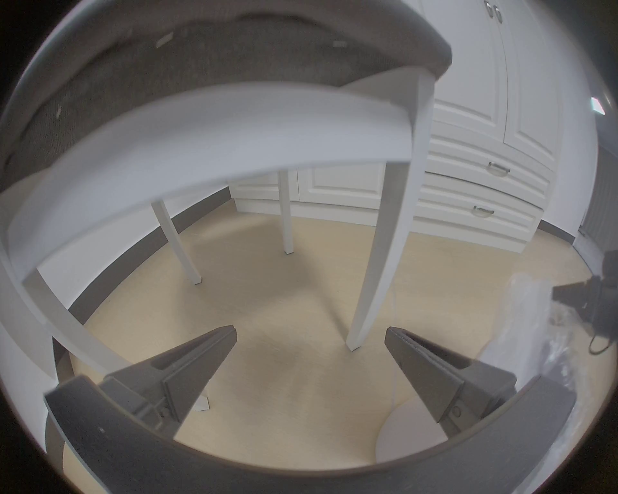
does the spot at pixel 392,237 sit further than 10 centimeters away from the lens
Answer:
Yes.
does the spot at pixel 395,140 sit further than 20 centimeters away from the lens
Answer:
No.
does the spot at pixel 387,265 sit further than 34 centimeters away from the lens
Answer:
No.
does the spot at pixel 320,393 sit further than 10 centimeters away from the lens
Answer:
Yes.
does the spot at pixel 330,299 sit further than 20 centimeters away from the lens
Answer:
Yes.
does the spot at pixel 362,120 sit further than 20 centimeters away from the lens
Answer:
No.
